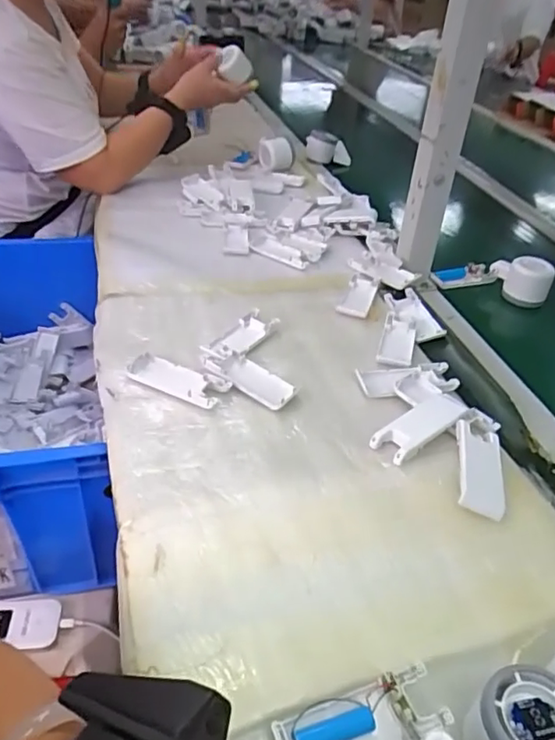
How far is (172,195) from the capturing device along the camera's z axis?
965 mm

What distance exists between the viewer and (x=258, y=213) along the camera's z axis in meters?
0.935

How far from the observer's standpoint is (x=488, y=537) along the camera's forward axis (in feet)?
1.501

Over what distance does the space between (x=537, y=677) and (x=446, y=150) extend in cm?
60.0

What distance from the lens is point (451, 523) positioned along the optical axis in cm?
46.4

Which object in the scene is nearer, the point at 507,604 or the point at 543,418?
the point at 507,604

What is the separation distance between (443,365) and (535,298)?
0.248 m

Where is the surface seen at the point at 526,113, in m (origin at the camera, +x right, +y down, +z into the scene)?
(0.733, -0.756, 1.706)

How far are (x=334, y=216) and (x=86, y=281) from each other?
422mm

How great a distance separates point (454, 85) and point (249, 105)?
849mm

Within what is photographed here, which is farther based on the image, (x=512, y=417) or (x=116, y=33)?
(x=116, y=33)

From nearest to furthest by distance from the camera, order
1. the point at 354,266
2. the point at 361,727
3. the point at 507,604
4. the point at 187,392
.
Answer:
the point at 361,727
the point at 507,604
the point at 187,392
the point at 354,266

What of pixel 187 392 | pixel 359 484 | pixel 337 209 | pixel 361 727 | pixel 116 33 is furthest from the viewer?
pixel 116 33

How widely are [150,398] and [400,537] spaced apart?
0.270 m

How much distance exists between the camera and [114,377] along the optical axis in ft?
1.922

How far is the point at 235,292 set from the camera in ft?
2.499

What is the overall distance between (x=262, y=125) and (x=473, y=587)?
53.35 inches

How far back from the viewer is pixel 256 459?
0.516 metres

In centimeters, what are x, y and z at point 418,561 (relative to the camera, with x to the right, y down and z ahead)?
(10.7, 14.5, 43.9)

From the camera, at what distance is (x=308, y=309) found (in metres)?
0.734

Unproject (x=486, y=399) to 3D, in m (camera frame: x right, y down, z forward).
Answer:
(0.222, 0.031, 0.616)

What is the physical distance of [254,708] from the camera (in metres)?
0.352

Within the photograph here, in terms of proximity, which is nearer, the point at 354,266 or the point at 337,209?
the point at 354,266
